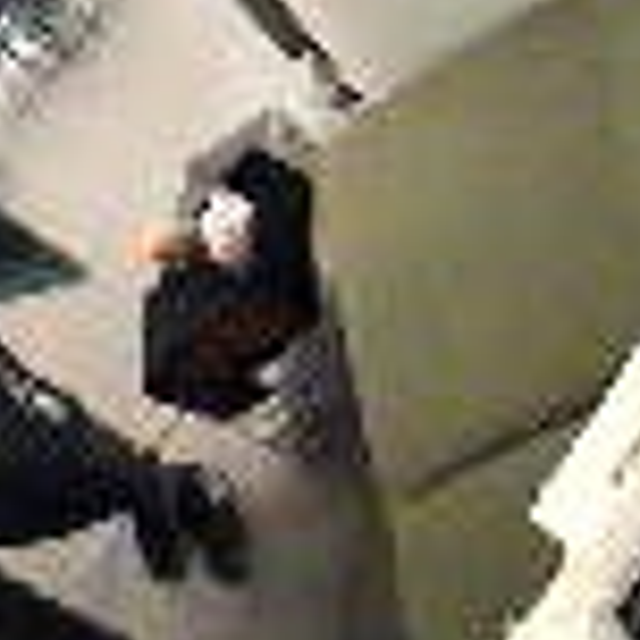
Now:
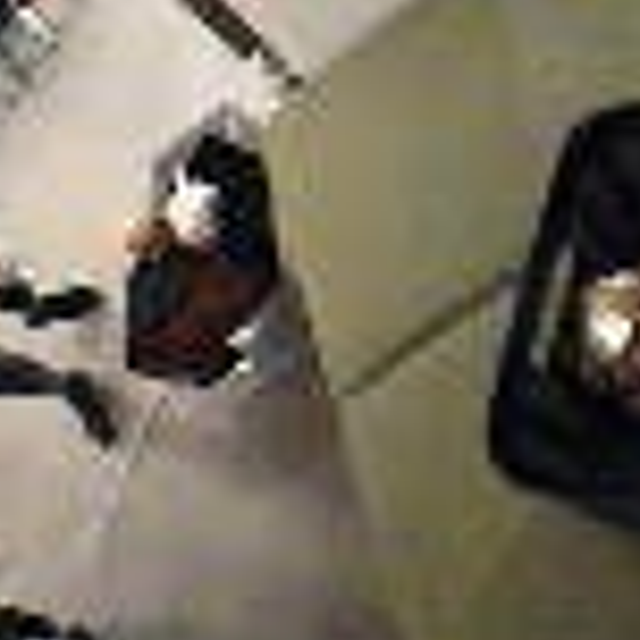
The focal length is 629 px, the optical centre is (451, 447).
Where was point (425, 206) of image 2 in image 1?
[504, 287]
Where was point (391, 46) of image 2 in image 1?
[471, 83]
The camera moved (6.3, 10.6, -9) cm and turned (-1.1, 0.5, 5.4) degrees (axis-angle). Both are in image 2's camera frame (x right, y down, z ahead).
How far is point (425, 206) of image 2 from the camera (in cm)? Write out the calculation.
Same point in image 1: (504, 287)
Lens distortion: too large to triangulate
Depth by eye ~ 71.1 cm
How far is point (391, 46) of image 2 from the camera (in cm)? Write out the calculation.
Same point in image 1: (471, 83)
Lens distortion: too large to triangulate
Depth by eye ~ 85.5 cm
